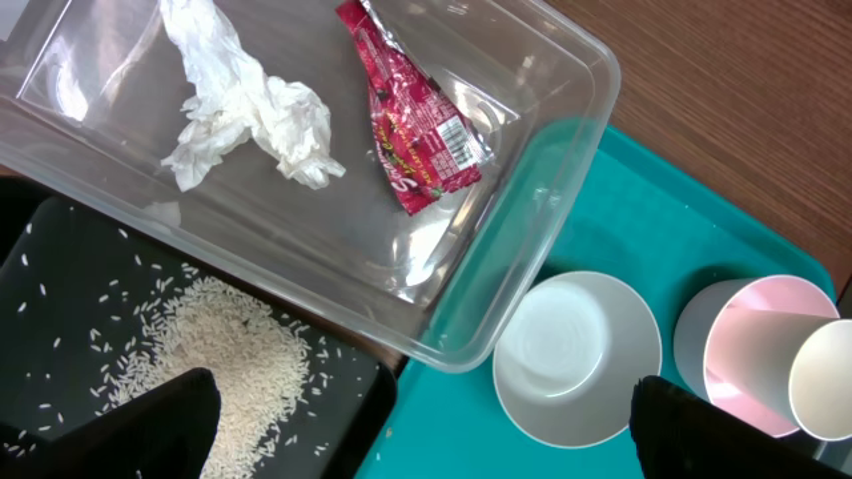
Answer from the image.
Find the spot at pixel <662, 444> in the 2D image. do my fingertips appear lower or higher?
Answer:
higher
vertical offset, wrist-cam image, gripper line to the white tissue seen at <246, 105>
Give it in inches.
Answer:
up: 1.4
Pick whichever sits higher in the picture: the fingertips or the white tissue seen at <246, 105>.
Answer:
the white tissue seen at <246, 105>
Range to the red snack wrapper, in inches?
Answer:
11.1
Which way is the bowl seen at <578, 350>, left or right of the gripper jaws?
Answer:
right
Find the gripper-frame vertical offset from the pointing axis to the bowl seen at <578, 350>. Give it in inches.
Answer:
down: 5.9
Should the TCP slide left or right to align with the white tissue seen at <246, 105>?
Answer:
left
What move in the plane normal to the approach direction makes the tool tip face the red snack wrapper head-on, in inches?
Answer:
right: 0.1 / up: 0.1
